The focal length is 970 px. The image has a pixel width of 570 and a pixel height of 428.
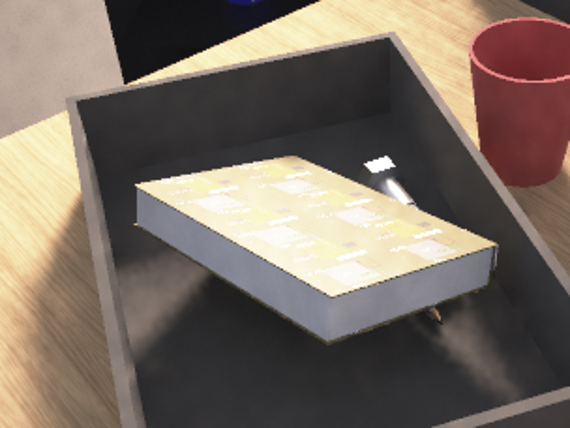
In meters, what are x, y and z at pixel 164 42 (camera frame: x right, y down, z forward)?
(-0.199, -0.284, 1.630)

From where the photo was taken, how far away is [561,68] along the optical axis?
0.720 meters

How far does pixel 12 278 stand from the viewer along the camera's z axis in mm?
701

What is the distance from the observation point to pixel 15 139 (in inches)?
32.81

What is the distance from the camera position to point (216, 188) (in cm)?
65.3

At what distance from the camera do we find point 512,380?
0.583m

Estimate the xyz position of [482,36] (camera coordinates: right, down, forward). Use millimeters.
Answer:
(147, -131, 709)

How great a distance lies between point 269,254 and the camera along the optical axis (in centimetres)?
55.5

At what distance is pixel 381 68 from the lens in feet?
2.566

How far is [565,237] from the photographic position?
67.9cm

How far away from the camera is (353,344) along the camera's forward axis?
0.618m

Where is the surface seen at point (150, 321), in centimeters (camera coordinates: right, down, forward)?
(-8.9, 7.2, 65.1)
